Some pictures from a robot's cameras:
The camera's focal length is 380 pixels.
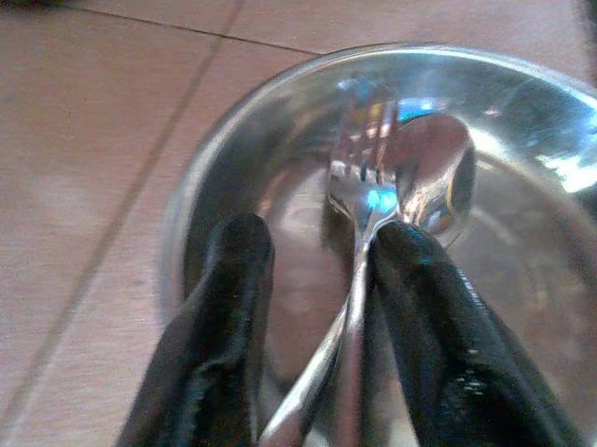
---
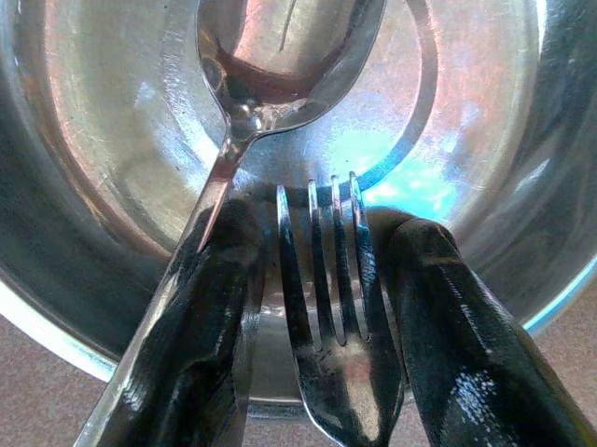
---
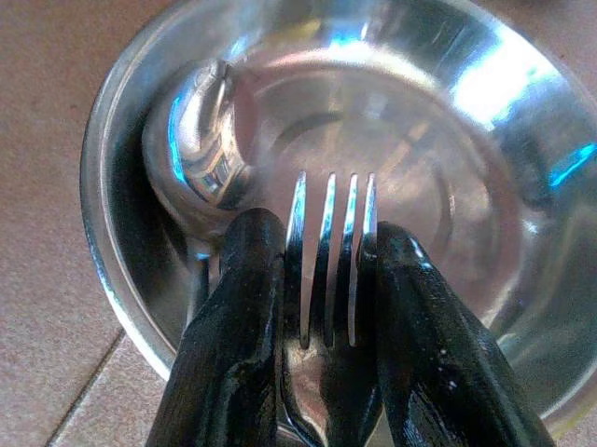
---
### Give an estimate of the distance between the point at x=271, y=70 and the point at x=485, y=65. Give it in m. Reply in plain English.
The point at x=271, y=70 and the point at x=485, y=65 are 0.093 meters apart.

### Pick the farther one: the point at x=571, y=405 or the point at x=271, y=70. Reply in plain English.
Between the point at x=271, y=70 and the point at x=571, y=405, the one that lies farther from the camera is the point at x=271, y=70.

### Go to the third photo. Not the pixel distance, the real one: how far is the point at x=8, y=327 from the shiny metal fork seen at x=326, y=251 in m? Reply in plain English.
Measured point to point, the point at x=8, y=327 and the shiny metal fork seen at x=326, y=251 are 0.094 meters apart.

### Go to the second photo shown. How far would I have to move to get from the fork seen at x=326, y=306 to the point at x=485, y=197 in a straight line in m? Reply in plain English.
The distance separating the fork seen at x=326, y=306 and the point at x=485, y=197 is roughly 0.067 meters.

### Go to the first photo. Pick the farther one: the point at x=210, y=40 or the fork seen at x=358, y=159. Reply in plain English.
Comparing the fork seen at x=358, y=159 and the point at x=210, y=40, the more distant object is the point at x=210, y=40.

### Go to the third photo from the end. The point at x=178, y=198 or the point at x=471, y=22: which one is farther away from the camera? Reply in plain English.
Of the point at x=178, y=198 and the point at x=471, y=22, the more distant from the viewpoint is the point at x=471, y=22.

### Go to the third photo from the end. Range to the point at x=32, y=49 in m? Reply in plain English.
The depth of the point at x=32, y=49 is 0.183 meters.

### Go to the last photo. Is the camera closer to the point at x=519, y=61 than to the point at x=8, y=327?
No

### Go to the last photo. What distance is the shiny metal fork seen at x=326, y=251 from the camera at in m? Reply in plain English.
The camera depth at the shiny metal fork seen at x=326, y=251 is 0.089 meters.

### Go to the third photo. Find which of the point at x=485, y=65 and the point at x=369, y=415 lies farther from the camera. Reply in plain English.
Between the point at x=369, y=415 and the point at x=485, y=65, the one that lies farther from the camera is the point at x=485, y=65.

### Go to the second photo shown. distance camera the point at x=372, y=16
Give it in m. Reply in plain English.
The point at x=372, y=16 is at a depth of 0.103 meters.

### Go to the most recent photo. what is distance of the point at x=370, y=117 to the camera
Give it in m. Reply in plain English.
The distance between the lens and the point at x=370, y=117 is 0.167 meters.

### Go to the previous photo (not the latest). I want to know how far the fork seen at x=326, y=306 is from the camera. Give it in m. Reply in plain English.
The camera depth at the fork seen at x=326, y=306 is 0.092 meters.

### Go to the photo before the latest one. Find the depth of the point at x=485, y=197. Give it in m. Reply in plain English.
The distance from the camera to the point at x=485, y=197 comes out to 0.120 meters.

